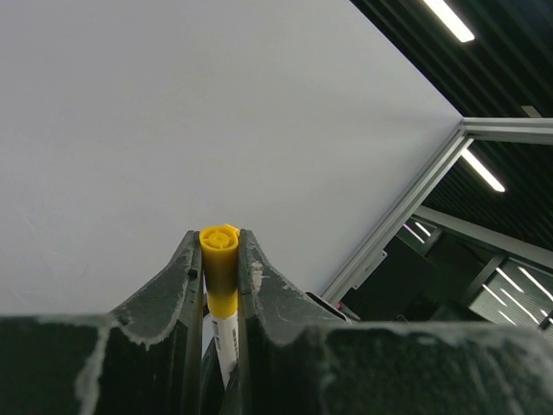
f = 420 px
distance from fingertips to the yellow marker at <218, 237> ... 2 cm.
